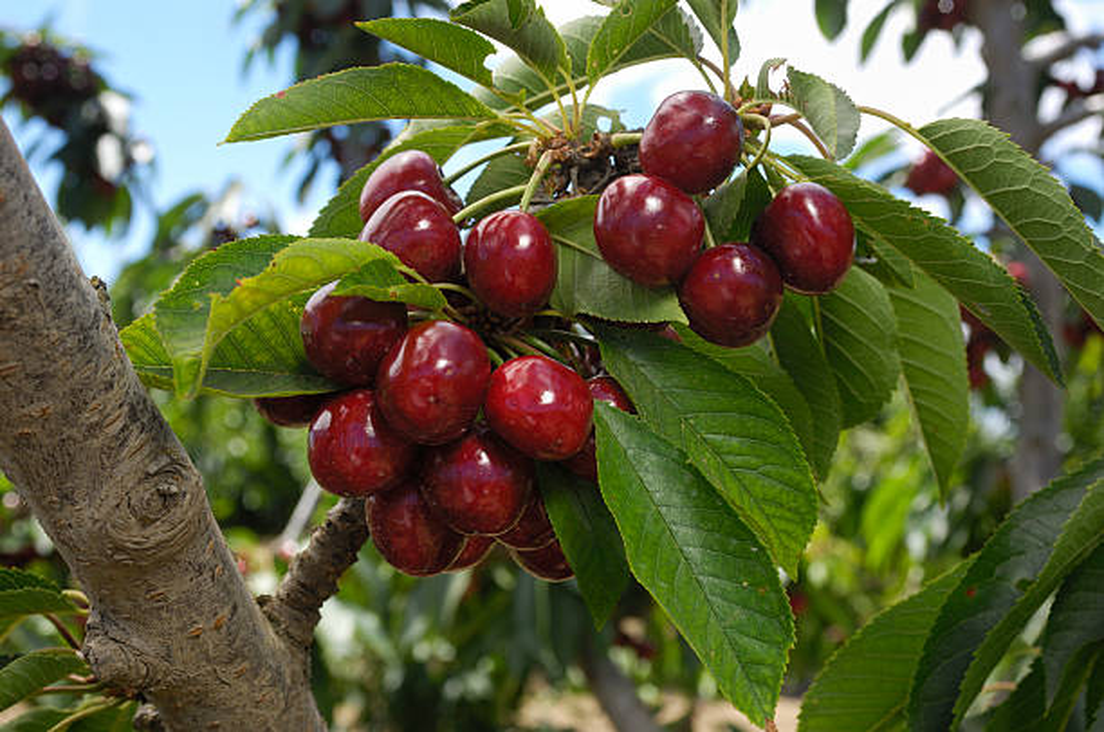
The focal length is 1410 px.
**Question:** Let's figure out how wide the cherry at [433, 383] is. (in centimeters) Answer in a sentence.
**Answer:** Edge to edge, the cherry at [433, 383] spans 2.6cm.

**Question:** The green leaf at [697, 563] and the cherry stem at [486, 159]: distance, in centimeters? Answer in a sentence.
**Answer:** The distance separating the green leaf at [697, 563] and the cherry stem at [486, 159] is roughly 12.4cm.

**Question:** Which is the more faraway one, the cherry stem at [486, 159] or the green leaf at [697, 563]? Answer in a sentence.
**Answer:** Of the two, the cherry stem at [486, 159] and the green leaf at [697, 563], the farther is the cherry stem.

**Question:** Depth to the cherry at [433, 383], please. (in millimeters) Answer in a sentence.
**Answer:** Along the camera's viewing axis, the cherry at [433, 383] is 289mm out.

